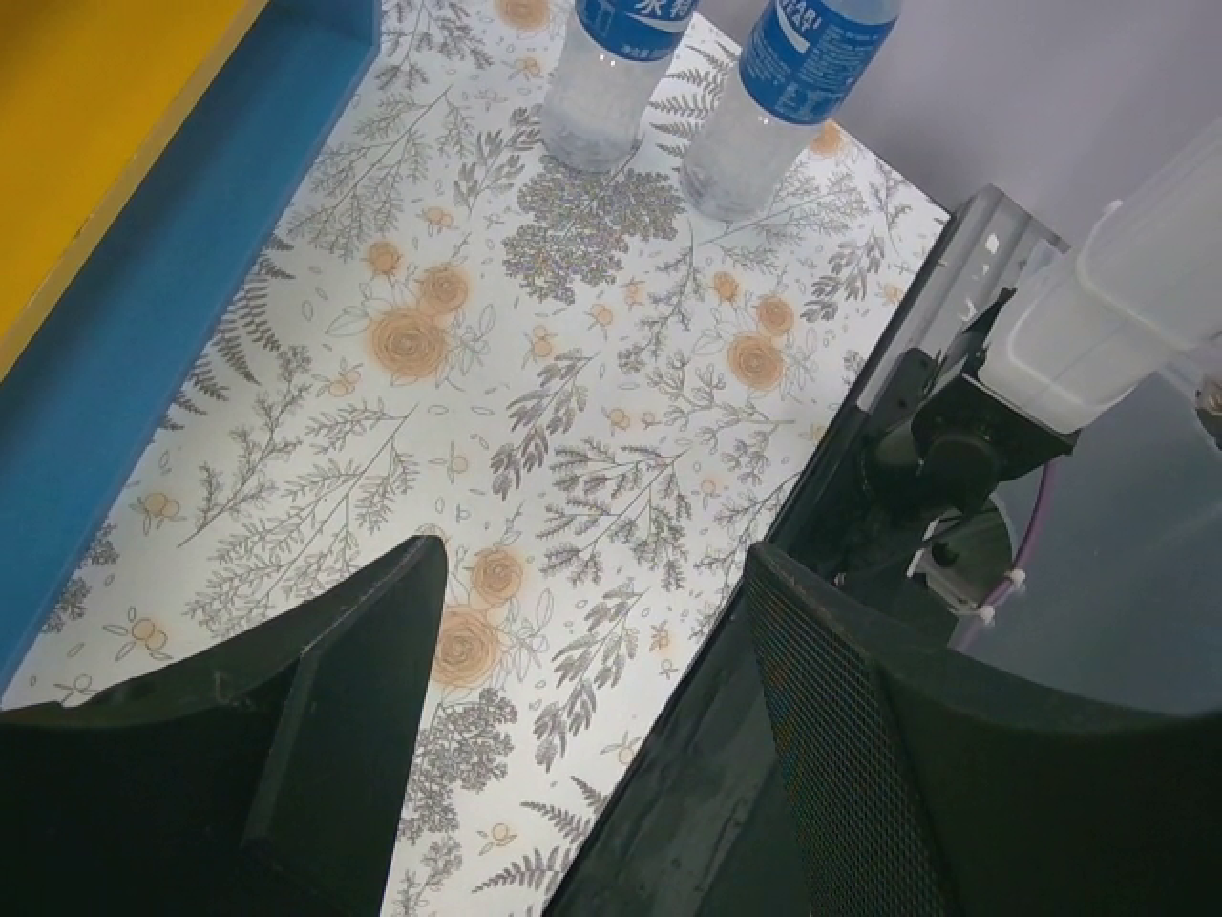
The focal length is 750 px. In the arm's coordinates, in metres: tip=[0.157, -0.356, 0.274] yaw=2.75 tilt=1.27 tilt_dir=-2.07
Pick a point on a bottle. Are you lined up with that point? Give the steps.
Bottle: at (808, 52)
Spot straight below the gripper: (440, 676)
Error right in the picture ≈ 0.150 m
Error up in the picture ≈ 0.308 m
Picture right, in the arm's axes = (cos(yaw), sin(yaw)) = (cos(2.75), sin(2.75)) = (-0.924, 0.382)
Picture up, in the arm's axes = (-sin(yaw), cos(yaw)) = (-0.382, -0.924)
Move = error right × picture right + error up × picture up = 0.150 × (-0.924, 0.382) + 0.308 × (-0.382, -0.924) = (-0.256, -0.227) m
Target = tip + move = (0.157, -0.356) + (-0.256, -0.227) = (-0.099, -0.583) m
Length of the move = √((-0.256)² + (-0.227)²) = 0.342 m
Lined up (within 0.02 m)? 0.342 ≥ 0.02, so no
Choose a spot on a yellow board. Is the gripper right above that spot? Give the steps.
Yellow board: at (104, 77)
Spot straight below the gripper: (440, 676)
Error right in the picture ≈ -0.154 m
Error up in the picture ≈ 0.193 m
Picture right, in the arm's axes = (cos(yaw), sin(yaw)) = (cos(2.75), sin(2.75)) = (-0.924, 0.382)
Picture up, in the arm's axes = (-sin(yaw), cos(yaw)) = (-0.382, -0.924)
Move = error right × picture right + error up × picture up = -0.154 × (-0.924, 0.382) + 0.193 × (-0.382, -0.924) = (0.069, -0.237) m
Target = tip + move = (0.157, -0.356) + (0.069, -0.237) = (0.226, -0.593) m
Length of the move = √(0.069² + (-0.237)²) = 0.247 m
Lined up (within 0.02 m)? 0.247 ≥ 0.02, so no
